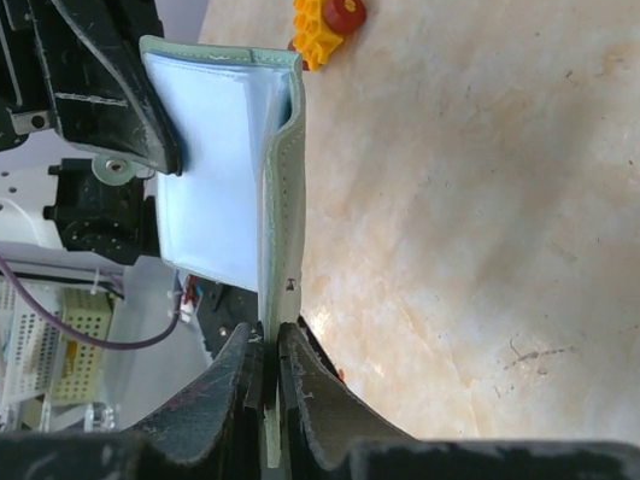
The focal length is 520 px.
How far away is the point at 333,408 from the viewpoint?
0.085 meters

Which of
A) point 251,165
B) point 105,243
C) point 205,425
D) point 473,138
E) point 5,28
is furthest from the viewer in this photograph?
point 105,243

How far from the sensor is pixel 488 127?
0.254m

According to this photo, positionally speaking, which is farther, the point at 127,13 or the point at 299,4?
the point at 299,4

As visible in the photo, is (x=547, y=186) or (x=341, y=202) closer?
(x=547, y=186)

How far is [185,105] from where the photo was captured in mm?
195

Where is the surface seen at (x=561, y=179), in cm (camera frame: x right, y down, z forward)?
(9.7, -2.4, 21.8)

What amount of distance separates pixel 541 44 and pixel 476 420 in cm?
16.7

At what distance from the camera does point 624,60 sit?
0.203m

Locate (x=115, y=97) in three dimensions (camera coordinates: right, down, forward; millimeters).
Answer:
(-87, -60, 216)

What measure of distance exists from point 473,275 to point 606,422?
3.26 inches

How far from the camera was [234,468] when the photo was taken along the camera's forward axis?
0.232ft

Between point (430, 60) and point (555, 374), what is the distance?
17.7cm

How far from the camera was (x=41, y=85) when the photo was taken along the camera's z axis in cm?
23.6

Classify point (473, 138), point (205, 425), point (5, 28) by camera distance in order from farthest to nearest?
point (473, 138) > point (5, 28) > point (205, 425)

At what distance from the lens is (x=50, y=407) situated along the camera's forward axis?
2.946ft

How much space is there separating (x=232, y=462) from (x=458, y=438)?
0.646ft

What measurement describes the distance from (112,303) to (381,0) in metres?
0.750

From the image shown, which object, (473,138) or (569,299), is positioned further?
(473,138)

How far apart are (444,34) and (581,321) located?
0.170 m

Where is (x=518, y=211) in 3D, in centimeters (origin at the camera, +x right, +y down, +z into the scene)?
(8.6, -1.2, 23.3)

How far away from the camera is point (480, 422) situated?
231 millimetres

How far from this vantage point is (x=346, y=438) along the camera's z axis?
71 mm
